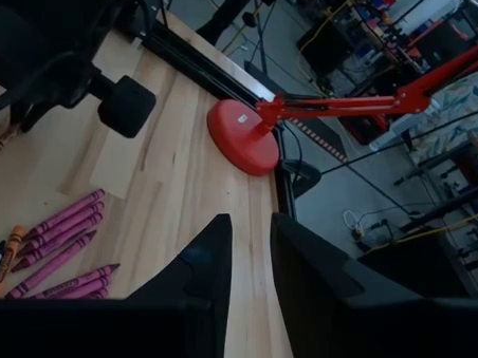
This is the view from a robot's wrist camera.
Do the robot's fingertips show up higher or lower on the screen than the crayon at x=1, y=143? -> lower
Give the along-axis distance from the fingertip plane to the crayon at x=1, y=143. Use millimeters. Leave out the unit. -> 198
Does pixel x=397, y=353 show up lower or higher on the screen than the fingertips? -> lower
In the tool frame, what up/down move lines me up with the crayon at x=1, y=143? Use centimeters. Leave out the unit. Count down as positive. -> 2.9
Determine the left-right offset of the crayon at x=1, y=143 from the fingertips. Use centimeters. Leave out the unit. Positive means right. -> -20.5
